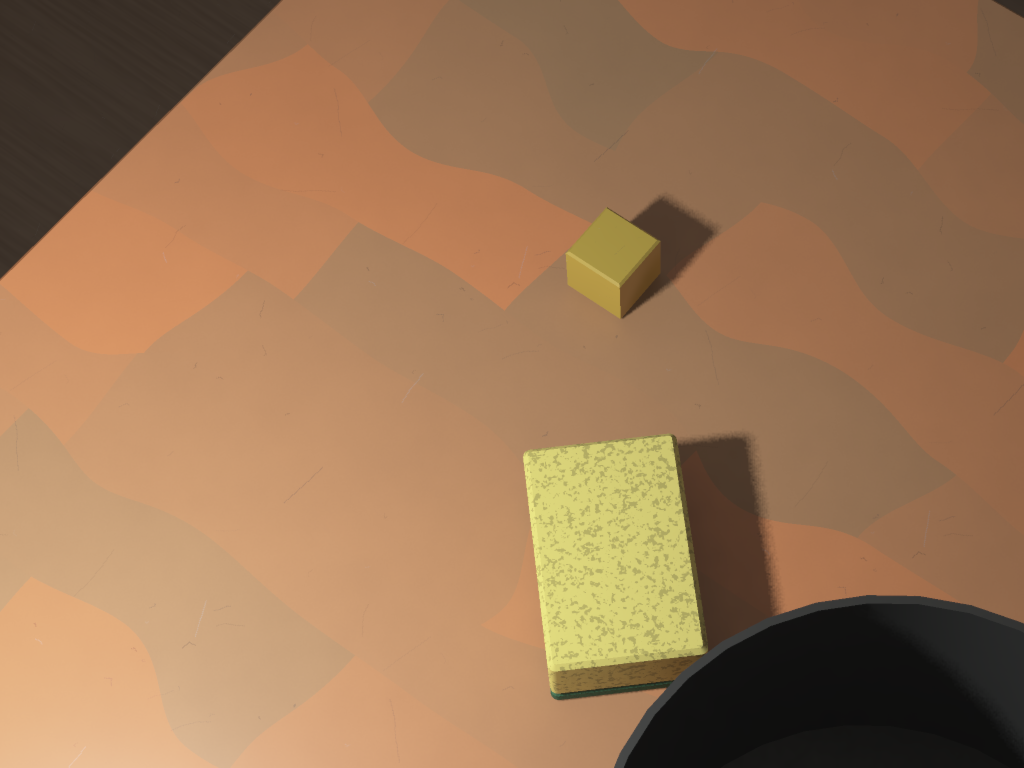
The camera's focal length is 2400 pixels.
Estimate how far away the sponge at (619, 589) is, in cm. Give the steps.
True size ≈ 9.7 cm
Edges: (602, 441), (631, 691)
Apparent size = √((631 - 602)² + (691 - 441)²) = 252 px
Depth = focal length × true size / apparent size = 2400 × 9.7 / 252 = 92.4 cm
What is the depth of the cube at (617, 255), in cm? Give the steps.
True size ≈ 3.6 cm
Edges: (590, 298), (637, 226)
Apparent size = √((637 - 590)² + (298 - 226)²) = 86 px
Depth = focal length × true size / apparent size = 2400 × 3.6 / 86 = 100.5 cm
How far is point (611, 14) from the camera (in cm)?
106.7
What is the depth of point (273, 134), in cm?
104.6
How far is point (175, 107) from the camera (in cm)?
105.6
